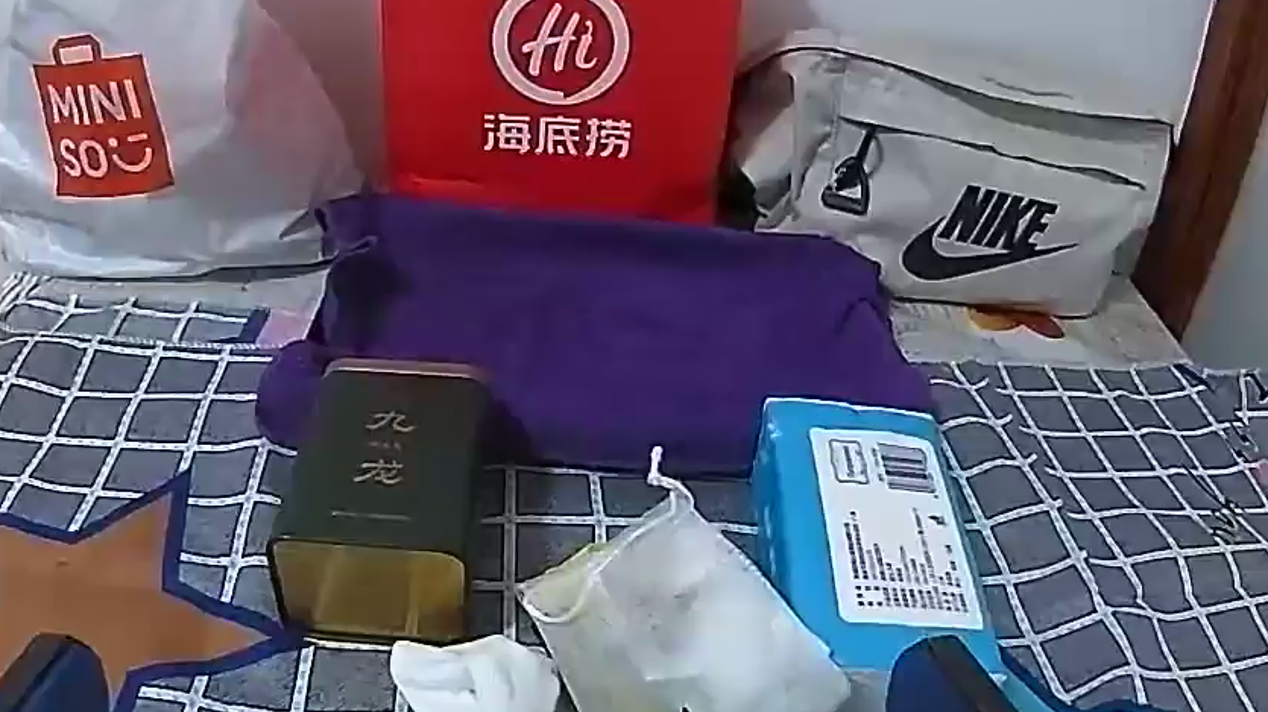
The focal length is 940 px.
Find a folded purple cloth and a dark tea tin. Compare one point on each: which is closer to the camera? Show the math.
Folded purple cloth: at (608, 327), depth ≈ 57.2 cm
Dark tea tin: at (380, 524), depth ≈ 35.7 cm
Depths: 35.7 < 57.2
Closer to the camera: dark tea tin
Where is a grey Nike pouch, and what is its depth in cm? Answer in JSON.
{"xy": [957, 190], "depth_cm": 57.7}
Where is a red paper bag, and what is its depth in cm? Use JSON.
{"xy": [562, 23], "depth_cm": 55.0}
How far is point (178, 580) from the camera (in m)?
0.401
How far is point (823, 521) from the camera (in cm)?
37.3
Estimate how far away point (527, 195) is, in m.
0.622
